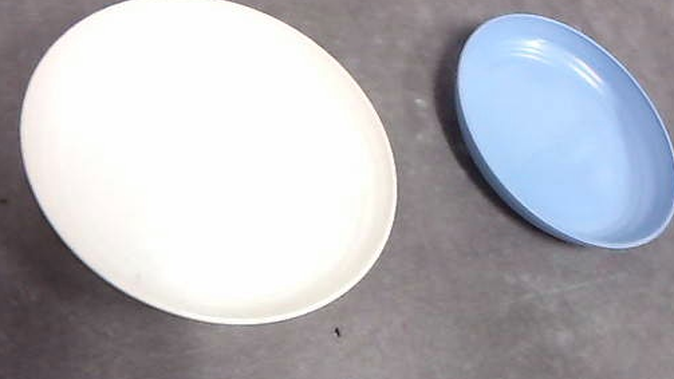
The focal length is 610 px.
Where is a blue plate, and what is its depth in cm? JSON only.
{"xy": [566, 135], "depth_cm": 47.8}
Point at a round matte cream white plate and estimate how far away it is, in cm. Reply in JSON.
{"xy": [208, 158], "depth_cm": 34.7}
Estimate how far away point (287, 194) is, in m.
0.358
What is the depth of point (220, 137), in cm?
35.6
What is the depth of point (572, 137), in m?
0.481
